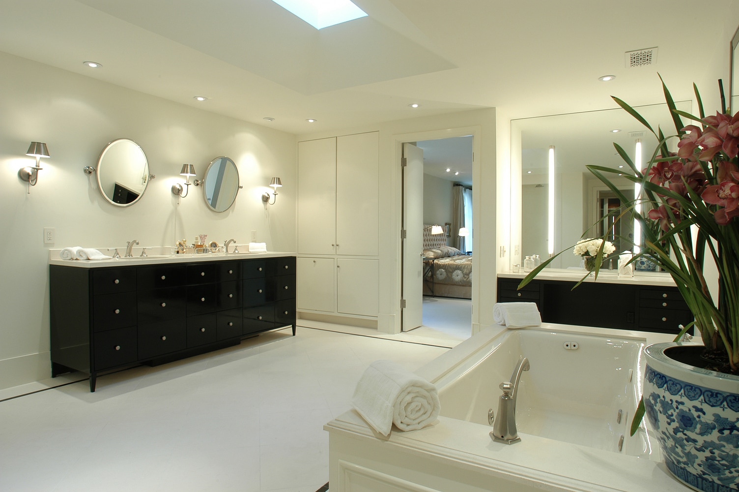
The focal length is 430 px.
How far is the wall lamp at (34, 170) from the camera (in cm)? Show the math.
Endpoints: (45, 143), (28, 184)
True size ≈ 32.7 cm
Apparent size = √((45 - 28)² + (184 - 143)²) = 44 px
Depth = focal length × true size / apparent size = 430 × 32.7 / 44 = 319.6 cm
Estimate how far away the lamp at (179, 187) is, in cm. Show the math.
Endpoints: (193, 165), (177, 196)
True size ≈ 33.7 cm
Apparent size = √((193 - 177)² + (196 - 165)²) = 35 px
Depth = focal length × true size / apparent size = 430 × 33.7 / 35 = 414.0 cm
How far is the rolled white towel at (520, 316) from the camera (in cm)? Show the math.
Endpoints: (493, 316), (540, 314)
True size ≈ 31.3 cm
Apparent size = √((540 - 493)² + (316 - 314)²) = 47 px
Depth = focal length × true size / apparent size = 430 × 31.3 / 47 = 286.4 cm
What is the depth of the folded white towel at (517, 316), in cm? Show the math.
Endpoints: (493, 316), (540, 315)
True size ≈ 31.6 cm
Apparent size = √((540 - 493)² + (316 - 315)²) = 47 px
Depth = focal length × true size / apparent size = 430 × 31.6 / 47 = 289.1 cm
